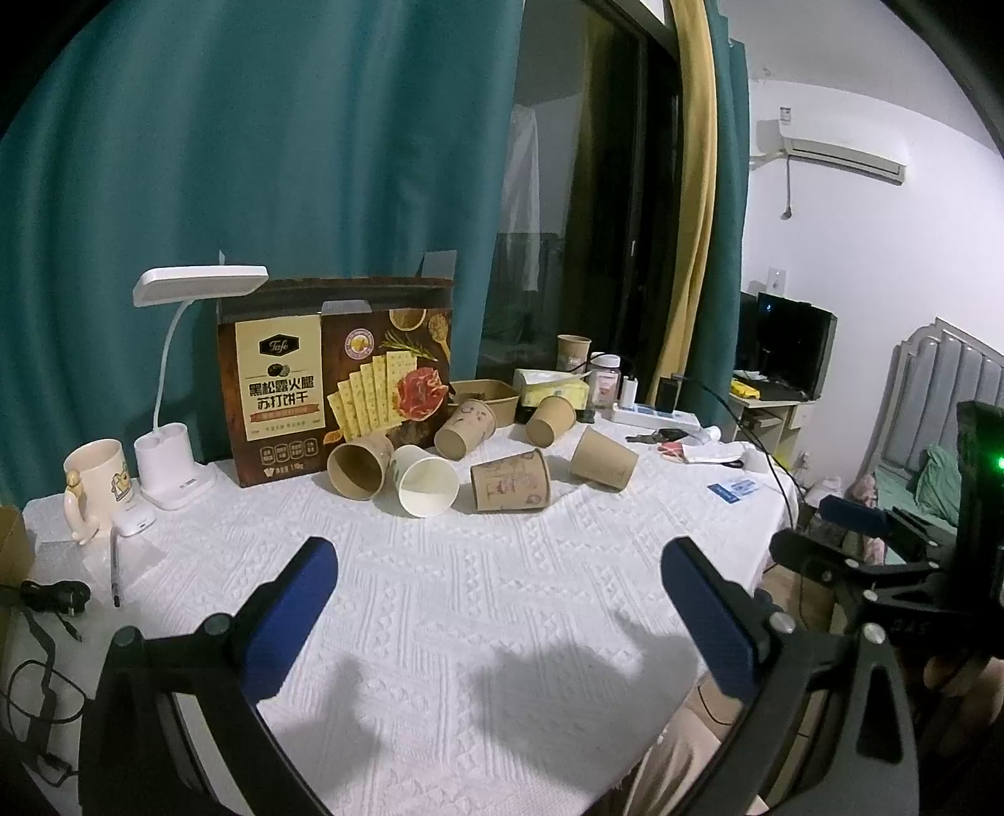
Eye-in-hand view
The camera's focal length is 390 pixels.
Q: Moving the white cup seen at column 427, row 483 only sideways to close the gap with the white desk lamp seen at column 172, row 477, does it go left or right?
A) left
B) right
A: A
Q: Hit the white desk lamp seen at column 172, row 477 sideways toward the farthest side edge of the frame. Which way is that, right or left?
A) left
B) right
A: B
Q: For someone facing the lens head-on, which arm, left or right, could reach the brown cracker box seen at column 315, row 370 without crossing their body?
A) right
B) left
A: A
